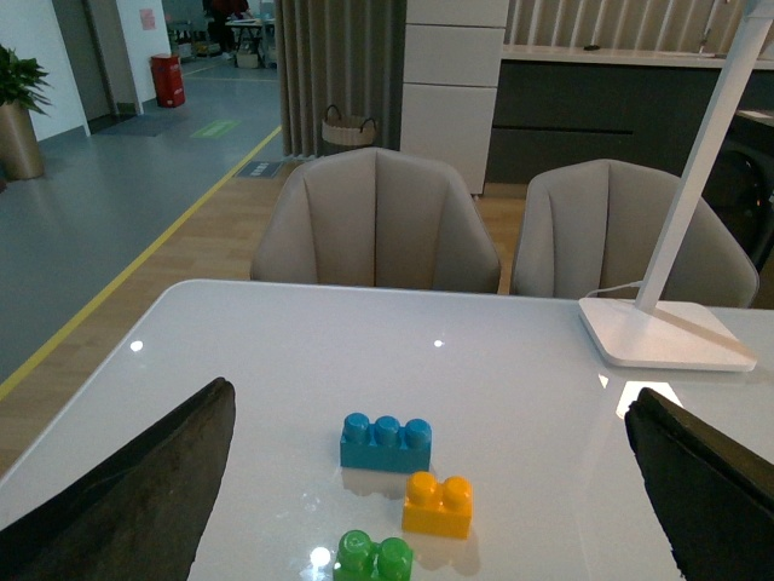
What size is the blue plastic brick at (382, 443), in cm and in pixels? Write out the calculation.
True span ~ 9.1 cm
Edge pixels: (341, 439), (429, 448)
Span in pixels = sqrt((429 - 341)**2 + (448 - 439)**2) = 88 px
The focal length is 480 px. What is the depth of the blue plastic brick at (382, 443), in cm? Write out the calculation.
Distance from the camera = focal length * true span / span in pixels = 480 * 9.1 / 88 = 49.6 cm
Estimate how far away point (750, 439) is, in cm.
58.7
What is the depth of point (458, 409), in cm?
61.0
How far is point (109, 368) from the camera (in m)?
0.665
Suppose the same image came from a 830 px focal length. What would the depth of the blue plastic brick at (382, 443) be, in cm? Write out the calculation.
Distance from the camera = focal length * true span / span in pixels = 830 * 9.1 / 88 = 85.8 cm
